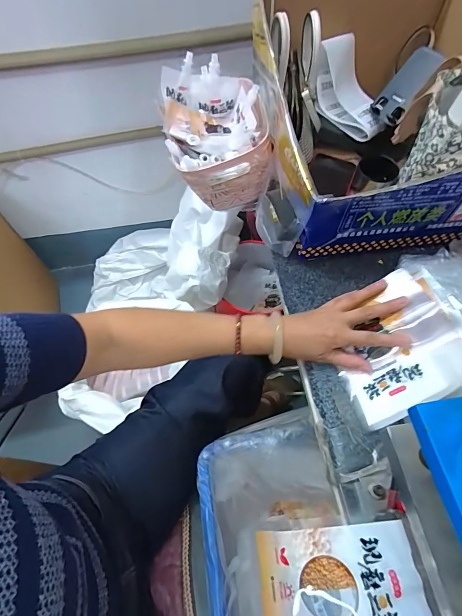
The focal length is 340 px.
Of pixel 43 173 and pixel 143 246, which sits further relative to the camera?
pixel 143 246

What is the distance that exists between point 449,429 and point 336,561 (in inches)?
7.94

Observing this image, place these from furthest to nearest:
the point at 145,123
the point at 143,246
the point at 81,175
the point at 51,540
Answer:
1. the point at 143,246
2. the point at 81,175
3. the point at 145,123
4. the point at 51,540

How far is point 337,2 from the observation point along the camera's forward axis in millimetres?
610

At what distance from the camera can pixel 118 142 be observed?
0.95 metres

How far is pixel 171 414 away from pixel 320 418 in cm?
26.7

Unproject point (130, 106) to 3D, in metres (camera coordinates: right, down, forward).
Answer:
(-0.259, -0.517, 0.874)

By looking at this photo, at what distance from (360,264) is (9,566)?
1.732 feet

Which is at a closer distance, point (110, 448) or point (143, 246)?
point (110, 448)

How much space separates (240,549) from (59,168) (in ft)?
3.45

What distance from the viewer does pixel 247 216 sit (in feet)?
3.71

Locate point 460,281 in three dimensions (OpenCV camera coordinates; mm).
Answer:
(316, -37, 467)

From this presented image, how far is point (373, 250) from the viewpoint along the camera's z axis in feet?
1.78

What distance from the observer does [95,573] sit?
339mm

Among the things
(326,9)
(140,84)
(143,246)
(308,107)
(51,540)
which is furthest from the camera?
(143,246)

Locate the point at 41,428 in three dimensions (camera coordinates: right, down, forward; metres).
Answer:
(-0.599, 0.380, 1.070)

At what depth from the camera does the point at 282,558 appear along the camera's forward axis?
32.6 centimetres

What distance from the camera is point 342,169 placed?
67.8 cm

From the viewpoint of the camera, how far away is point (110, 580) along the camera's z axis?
35.0cm

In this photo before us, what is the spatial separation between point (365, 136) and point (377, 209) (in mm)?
246

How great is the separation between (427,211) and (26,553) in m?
0.56

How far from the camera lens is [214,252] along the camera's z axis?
0.85 metres

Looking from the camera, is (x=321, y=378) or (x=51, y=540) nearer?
(x=51, y=540)
